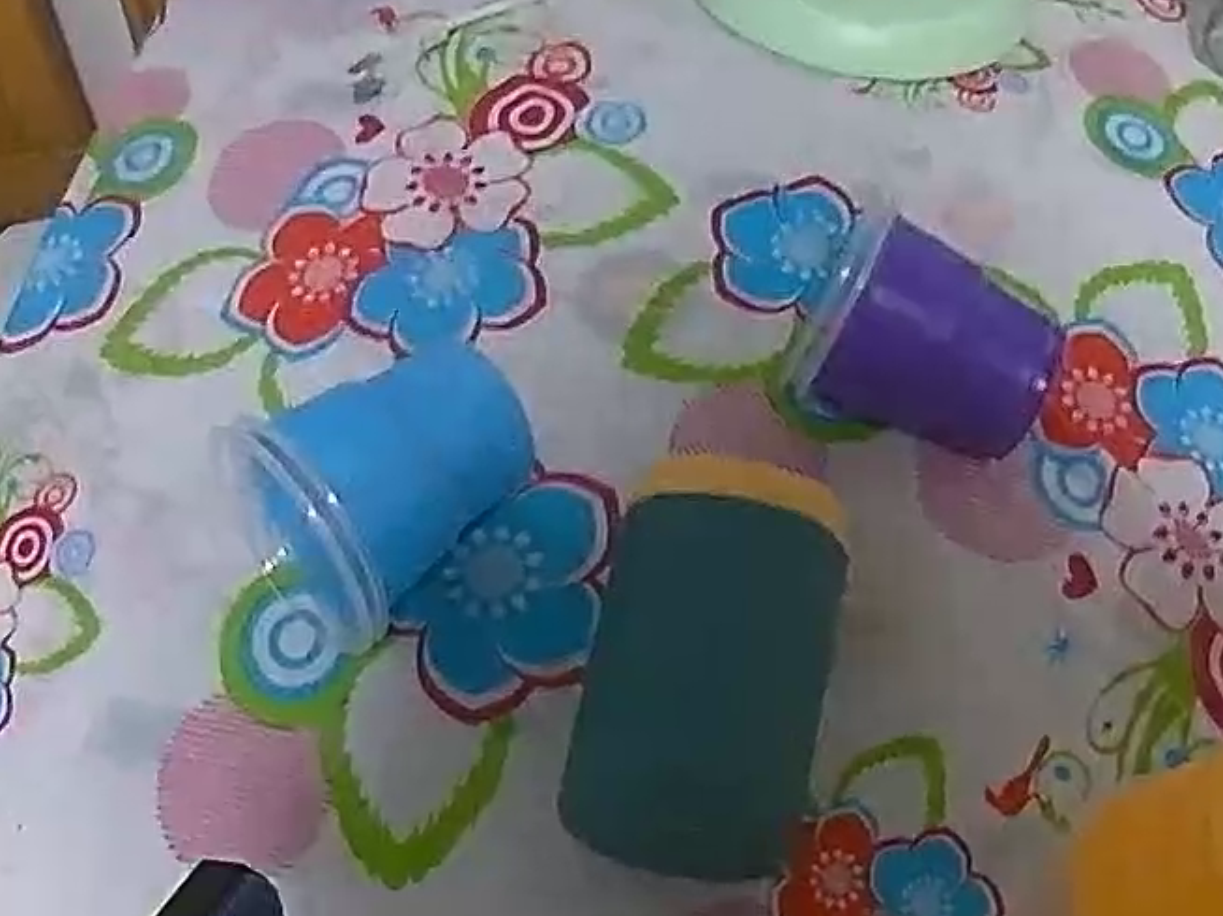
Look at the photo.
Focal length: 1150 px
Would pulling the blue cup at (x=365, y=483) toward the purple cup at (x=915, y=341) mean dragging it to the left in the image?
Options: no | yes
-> no
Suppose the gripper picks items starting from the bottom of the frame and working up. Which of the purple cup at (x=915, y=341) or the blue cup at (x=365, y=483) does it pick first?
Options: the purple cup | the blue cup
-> the blue cup
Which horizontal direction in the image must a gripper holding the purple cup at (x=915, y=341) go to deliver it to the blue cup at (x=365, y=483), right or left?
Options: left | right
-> left
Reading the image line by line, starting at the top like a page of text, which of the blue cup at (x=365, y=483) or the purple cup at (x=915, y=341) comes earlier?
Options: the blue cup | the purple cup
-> the purple cup
